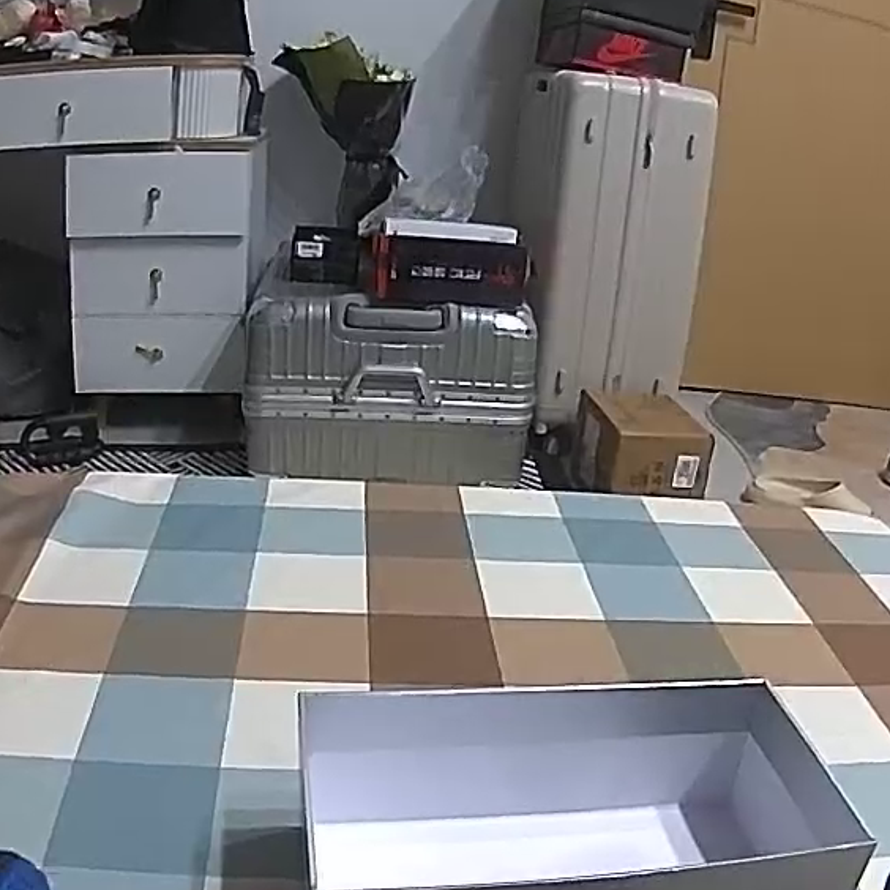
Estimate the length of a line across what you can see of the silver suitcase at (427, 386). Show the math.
True size ≈ 47.0 cm
Opposite edges: (246, 375), (534, 393)
Size in the image = √((534 − 246)² + (393 − 375)²) = 289 px
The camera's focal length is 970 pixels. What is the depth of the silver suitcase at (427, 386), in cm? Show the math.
Depth = focal length × true size ÷ size in the image = 970 × 47.0 ÷ 289 = 157.8 cm
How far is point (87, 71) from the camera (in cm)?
141.6
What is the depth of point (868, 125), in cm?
204.7
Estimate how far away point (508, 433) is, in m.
1.601
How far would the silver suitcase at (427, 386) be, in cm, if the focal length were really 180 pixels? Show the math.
Depth = focal length × true size ÷ size in the image = 180 × 47.0 ÷ 289 = 29.3 cm
